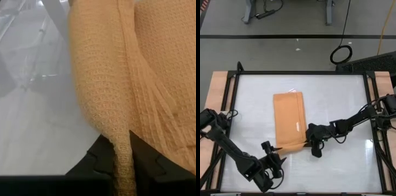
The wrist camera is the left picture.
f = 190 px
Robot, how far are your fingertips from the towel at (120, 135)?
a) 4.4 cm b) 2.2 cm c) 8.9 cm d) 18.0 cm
b) 2.2 cm
